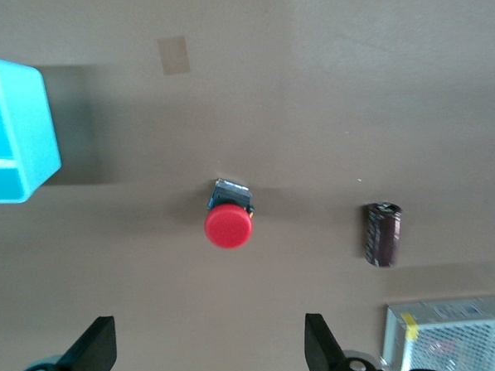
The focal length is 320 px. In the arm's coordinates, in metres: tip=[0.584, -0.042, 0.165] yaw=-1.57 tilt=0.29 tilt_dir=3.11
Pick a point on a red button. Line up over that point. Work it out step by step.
Red button: at (230, 224)
Spot straight below the gripper: (219, 232)
Error right in the picture: about 0.009 m
Error up in the picture: about 0.007 m
Picture right, in the arm's axes = (cos(yaw), sin(yaw)) = (cos(-1.57), sin(-1.57)) = (0.001, -1.000)
Picture up, in the arm's axes = (-sin(yaw), cos(yaw)) = (1.000, 0.001)
Move = error right * picture right + error up * picture up = 0.009 * (0.001, -1.000) + 0.007 * (1.000, 0.001) = (0.007, -0.009) m
Goal = tip + move = (0.584, -0.042) + (0.007, -0.009) = (0.591, -0.051) m
Distance to move = sqrt(0.007^2 + (-0.009)^2) = 0.011 m
Lined up before the move (within 0.02 m)? 0.011 < 0.02, so yes
